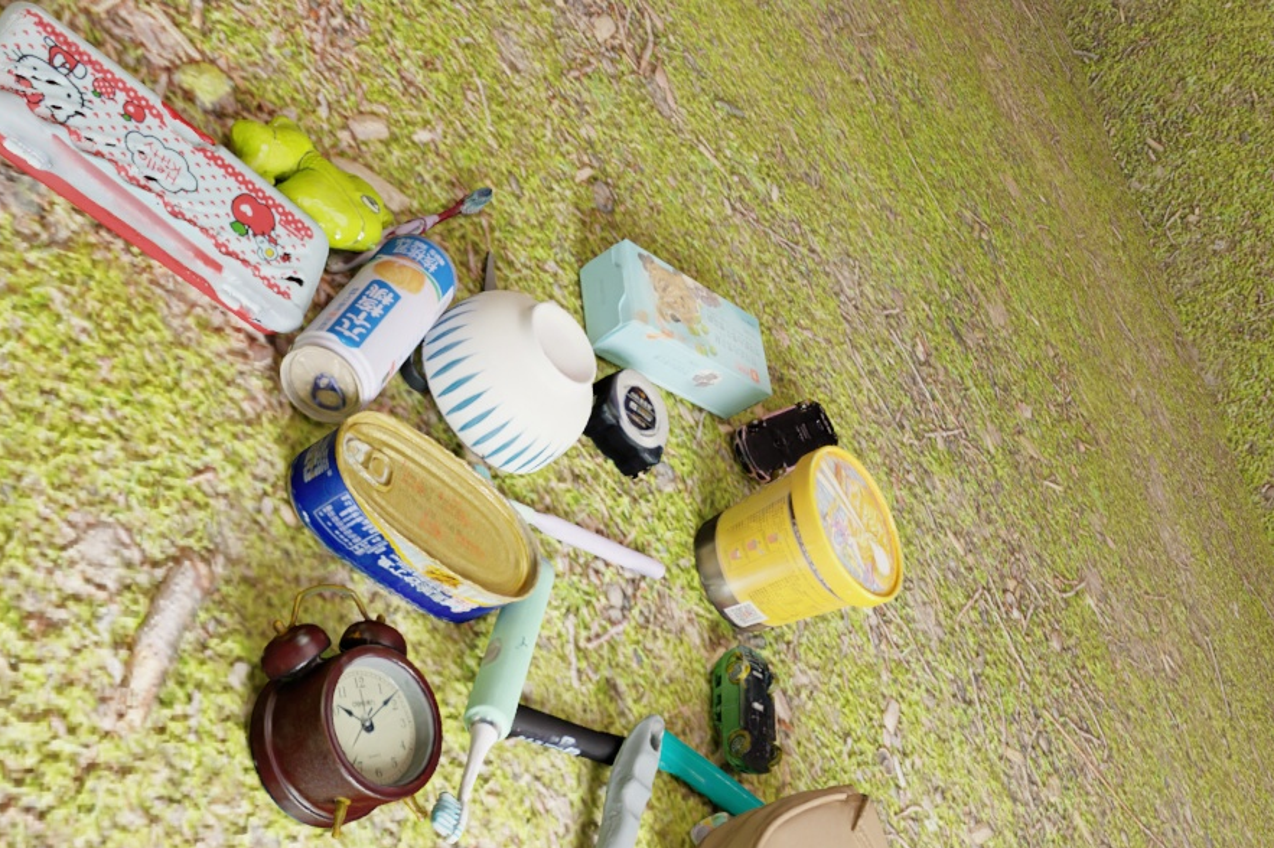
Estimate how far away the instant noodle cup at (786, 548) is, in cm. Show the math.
Opposite edges: (708, 598), (888, 508)
Physical span ~ 14.7 cm
Apparent span = sqrt((888 - 708)**2 + (598 - 508)**2) = 201 px
Focal length ~ 1320 px
Distance from the camera = focal length * physical span / apparent span = 1320 * 14.7 / 201 = 96.5 cm
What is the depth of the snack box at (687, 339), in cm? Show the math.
Opposite edges: (579, 276), (771, 394)
Physical span ~ 17.4 cm
Apparent span = sqrt((771 - 579)**2 + (394 - 276)**2) = 225 px
Distance from the camera = focal length * physical span / apparent span = 1320 * 17.4 / 225 = 102.1 cm
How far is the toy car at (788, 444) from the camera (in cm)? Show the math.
Opposite edges: (738, 464), (827, 415)
Physical span ~ 8.5 cm
Apparent span = sqrt((827 - 738)**2 + (464 - 415)**2) = 102 px
Distance from the camera = focal length * physical span / apparent span = 1320 * 8.5 / 102 = 110.0 cm
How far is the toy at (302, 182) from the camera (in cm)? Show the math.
Opposite edges: (240, 119), (371, 248)
Physical span ~ 10.8 cm
Apparent span = sqrt((371 - 240)**2 + (248 - 119)**2) = 184 px
Distance from the camera = focal length * physical span / apparent span = 1320 * 10.8 / 184 = 77.5 cm
